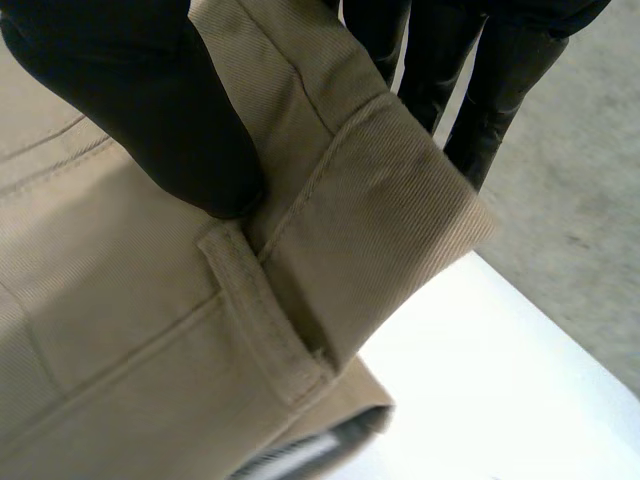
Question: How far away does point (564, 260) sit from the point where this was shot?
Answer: Approximately 56.3 cm.

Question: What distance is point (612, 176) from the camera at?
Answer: Approximately 51.2 cm.

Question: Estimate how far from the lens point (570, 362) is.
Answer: Approximately 50.6 cm.

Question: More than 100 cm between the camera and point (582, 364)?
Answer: No.

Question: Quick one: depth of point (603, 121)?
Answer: Approximately 50.2 cm.

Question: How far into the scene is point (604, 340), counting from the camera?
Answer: Approximately 56.4 cm.

